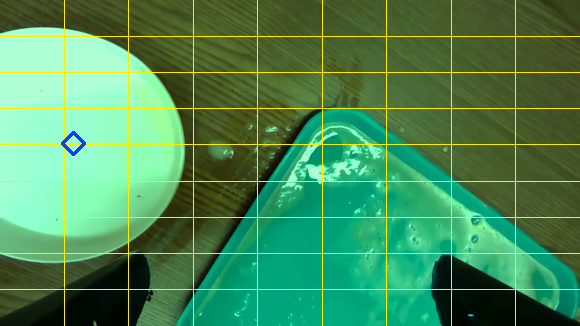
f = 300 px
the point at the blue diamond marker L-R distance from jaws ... Left by 191 mm.
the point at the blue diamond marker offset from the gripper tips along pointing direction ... 166 mm.
